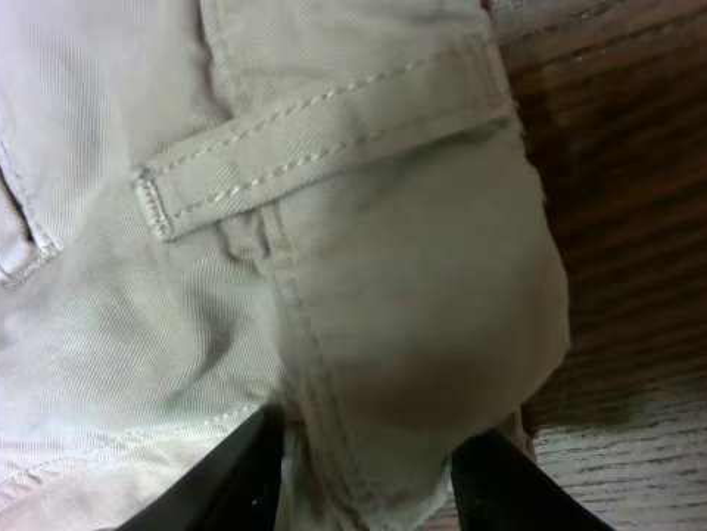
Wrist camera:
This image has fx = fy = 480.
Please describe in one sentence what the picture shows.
The picture shows a close view of a pale beige garment with stitched seams and a sewn strap, lying on a dark wood-grain surface with the tips of a black gripper at the lower edge.
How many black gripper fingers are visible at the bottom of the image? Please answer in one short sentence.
Two black gripper fingers are visible.
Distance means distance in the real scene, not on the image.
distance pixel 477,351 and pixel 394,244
I'd say 0.02 metres.
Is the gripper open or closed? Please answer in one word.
Open
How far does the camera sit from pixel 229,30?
Maybe 0.07 metres.
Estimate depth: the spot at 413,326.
That's 0.08 metres.
